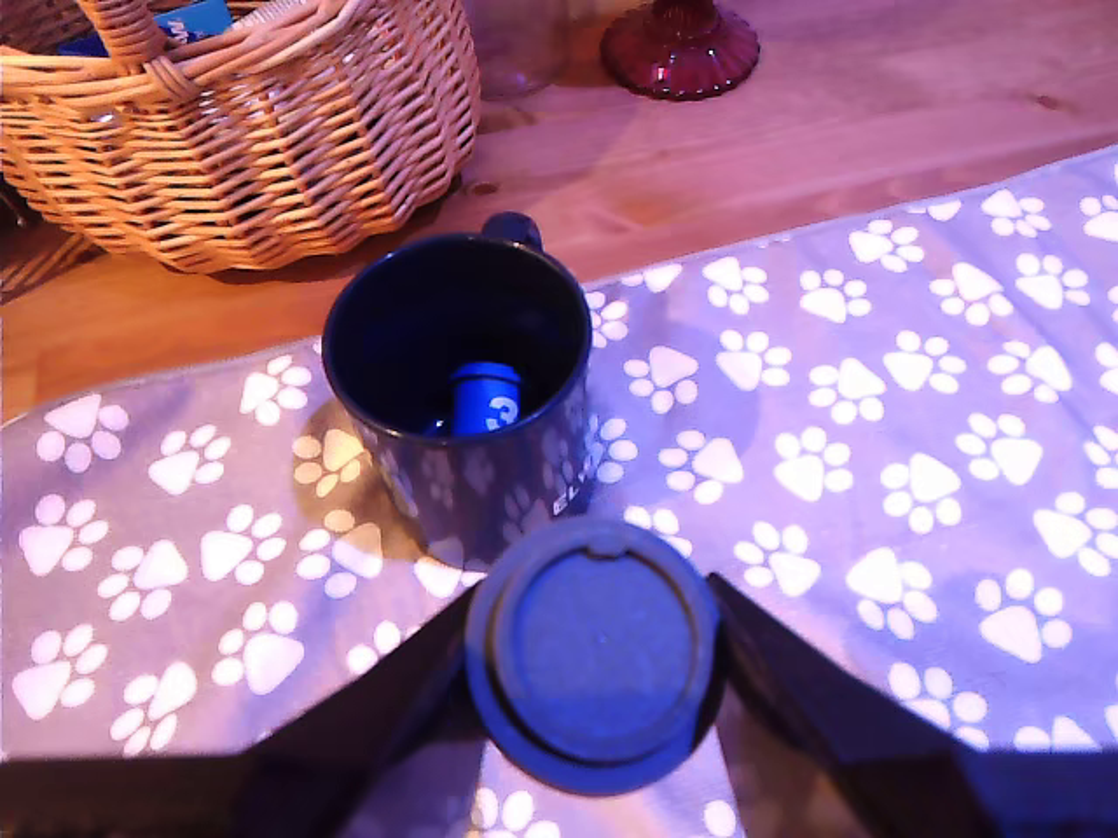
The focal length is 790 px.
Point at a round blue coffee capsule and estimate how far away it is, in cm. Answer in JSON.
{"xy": [589, 641], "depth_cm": 10.3}
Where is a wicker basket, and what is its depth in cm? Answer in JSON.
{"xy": [243, 123], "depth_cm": 29.7}
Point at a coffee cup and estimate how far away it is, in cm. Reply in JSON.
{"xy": [458, 480], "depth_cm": 23.7}
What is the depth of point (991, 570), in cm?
28.8
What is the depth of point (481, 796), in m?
0.25
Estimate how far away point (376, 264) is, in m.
0.25
